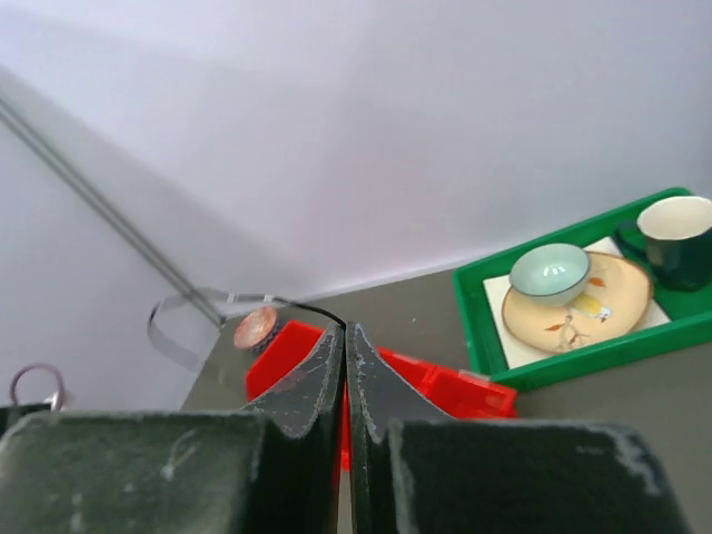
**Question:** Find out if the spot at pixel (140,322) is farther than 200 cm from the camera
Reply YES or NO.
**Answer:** NO

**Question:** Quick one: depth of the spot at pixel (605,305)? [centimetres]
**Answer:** 61.4 cm

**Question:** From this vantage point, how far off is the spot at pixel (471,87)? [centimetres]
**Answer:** 66.6 cm

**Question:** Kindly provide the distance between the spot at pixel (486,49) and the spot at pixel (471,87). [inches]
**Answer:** 2.2 in

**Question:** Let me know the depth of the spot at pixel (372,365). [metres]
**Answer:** 0.102 m

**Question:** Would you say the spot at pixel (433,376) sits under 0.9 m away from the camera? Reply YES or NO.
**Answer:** YES

